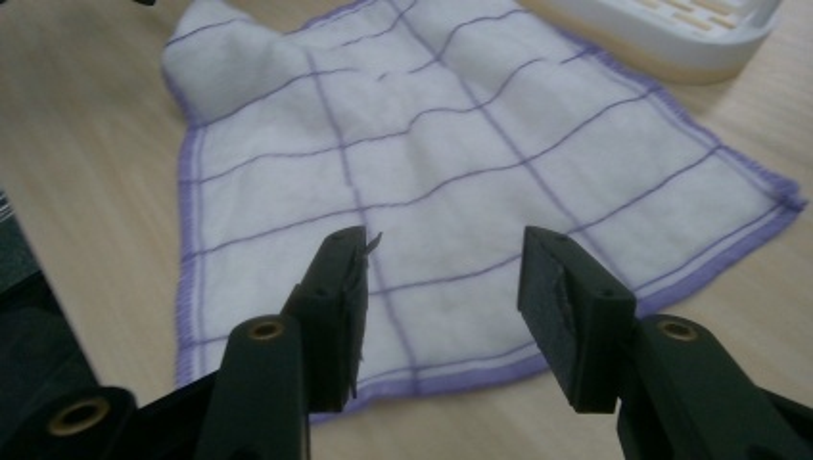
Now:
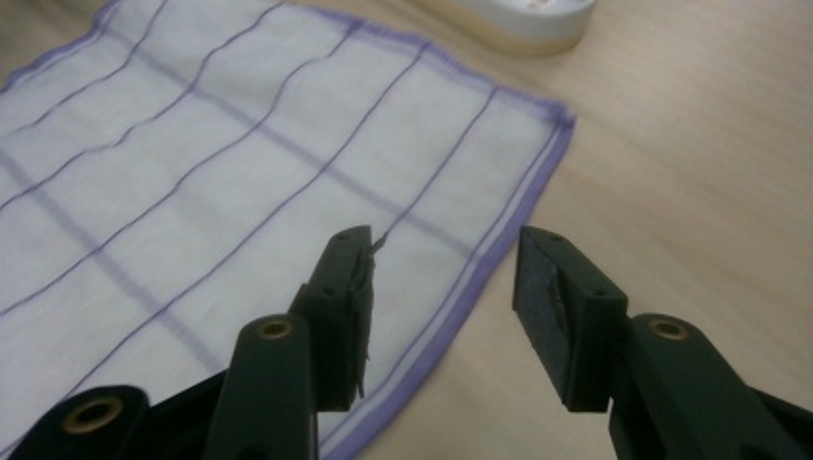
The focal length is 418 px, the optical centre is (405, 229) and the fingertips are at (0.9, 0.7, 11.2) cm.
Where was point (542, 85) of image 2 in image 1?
[708, 111]
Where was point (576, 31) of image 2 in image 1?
[743, 58]
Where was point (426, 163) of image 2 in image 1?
[621, 192]
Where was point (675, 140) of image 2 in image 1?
out of view
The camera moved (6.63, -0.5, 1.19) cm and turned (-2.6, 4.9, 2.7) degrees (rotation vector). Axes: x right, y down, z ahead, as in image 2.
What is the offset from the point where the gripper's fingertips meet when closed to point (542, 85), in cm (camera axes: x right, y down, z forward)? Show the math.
Match in image 1: (708, 111)
Lens distortion: small
With the camera's turn undone = (708, 111) rotated by (2.6, -4.9, -2.7) degrees = (654, 85)
Parallax in x = 654 - 542 = 112 px
Pixels from centre = 654 - 405 = 249 px
Depth = (focal length * move right - pixels from centre * move ahead) / parallax = (418 * 6.63 - 249 * 1.19) / 112 = (2771.34 - 296.31) / 112 = 2475.03 / 112 = 22.1 cm
Right of the camera = (x - centre x) * depth / focal length = (542 - 405) * 22.1 / 418 = 7.2 cm
Down from the camera = (y - centre y) * depth / focal length = (85 - 229) * 22.1 / 418 = -7.6 cm
From the fingertips = (right, down, depth) - fingertips = (7.2, -7.6, 22.1) - (0.9, 0.7, 11.2) = (6.3, -8.3, 10.9) cm
Would closing now pinch that exact spot? no
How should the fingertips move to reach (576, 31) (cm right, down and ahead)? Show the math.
Match in image 1: (743, 58)
Lens distortion: small
With the camera's turn undone = (743, 58) rotated by (2.6, -4.9, -2.7) degrees = (685, 32)
Parallax in x = 685 - 576 = 109 px
Pixels from centre = 685 - 405 = 280 px
Depth = (focal length * move right - pixels from centre * move ahead) / parallax = (418 * 6.63 - 280 * 1.19) / 109 = (2771.34 - 333.2) / 109 = 2438.14 / 109 = 22.4 cm
Right of the camera = (x - centre x) * depth / focal length = (576 - 405) * 22.4 / 418 = 9.2 cm
Down from the camera = (y - centre y) * depth / focal length = (31 - 229) * 22.4 / 418 = -10.6 cm
From the fingertips = (right, down, depth) - fingertips = (9.2, -10.6, 22.4) - (0.9, 0.7, 11.2) = (8.3, -11.3, 11.2) cm
Would closing now pinch that exact spot? no
